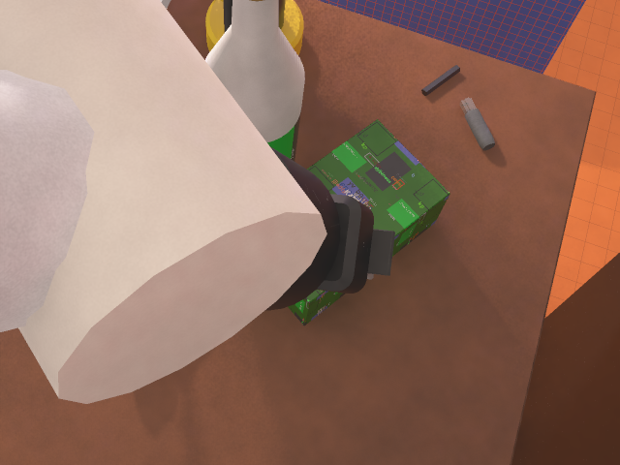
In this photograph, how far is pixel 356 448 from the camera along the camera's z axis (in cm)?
66.2

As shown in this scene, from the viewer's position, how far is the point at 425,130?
2.610 ft

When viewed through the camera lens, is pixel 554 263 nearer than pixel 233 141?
No

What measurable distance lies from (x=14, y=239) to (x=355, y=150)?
21.22 inches

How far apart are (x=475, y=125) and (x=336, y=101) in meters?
0.141

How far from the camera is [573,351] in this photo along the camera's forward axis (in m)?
1.171

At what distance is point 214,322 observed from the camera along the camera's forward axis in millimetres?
247

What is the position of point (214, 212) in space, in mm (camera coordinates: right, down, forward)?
(-24, -5, 195)

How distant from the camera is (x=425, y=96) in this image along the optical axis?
812mm

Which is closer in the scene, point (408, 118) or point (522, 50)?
point (408, 118)

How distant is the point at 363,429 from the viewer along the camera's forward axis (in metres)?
0.668

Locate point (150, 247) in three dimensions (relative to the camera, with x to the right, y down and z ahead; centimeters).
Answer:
(-3.8, 0.4, 19.0)

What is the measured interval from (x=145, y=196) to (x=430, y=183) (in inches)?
20.66

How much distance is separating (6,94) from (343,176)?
512mm

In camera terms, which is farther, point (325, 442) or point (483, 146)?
point (483, 146)

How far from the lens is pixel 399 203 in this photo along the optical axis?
68.7 centimetres

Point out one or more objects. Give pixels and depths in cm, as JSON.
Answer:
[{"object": "plug", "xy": [477, 124], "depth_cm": 78.7}]

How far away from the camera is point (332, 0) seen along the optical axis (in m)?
1.326
